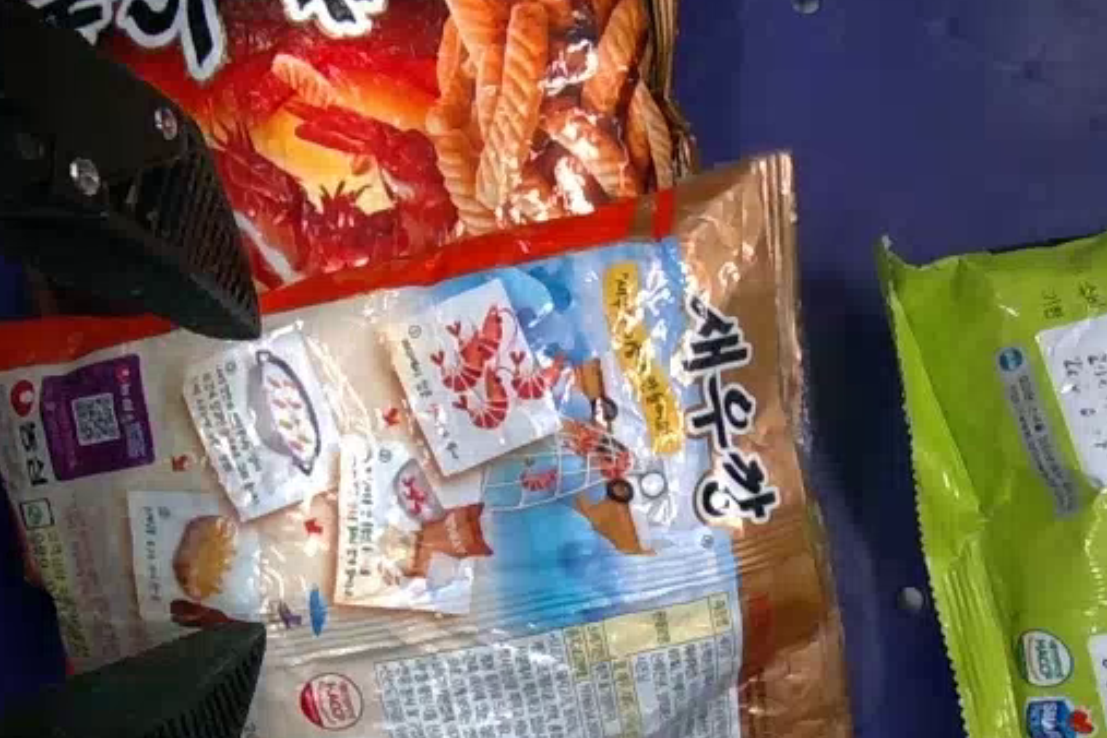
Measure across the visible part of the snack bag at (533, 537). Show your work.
Real size ≈ 18.9 cm
Opposite edges: (64, 635), (804, 482)
Size in the image = √((804 - 64)² + (635 - 482)²) = 756 px
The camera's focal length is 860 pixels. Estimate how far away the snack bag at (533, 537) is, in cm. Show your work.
Distance = focal length · real size / size in the image = 860 · 18.9 / 756 = 21.5 cm
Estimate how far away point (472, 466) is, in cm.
20.0
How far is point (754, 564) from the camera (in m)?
0.209
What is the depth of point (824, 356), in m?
0.253
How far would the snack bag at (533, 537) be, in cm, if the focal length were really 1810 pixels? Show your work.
Distance = focal length · real size / size in the image = 1810 · 18.9 / 756 = 45.2 cm
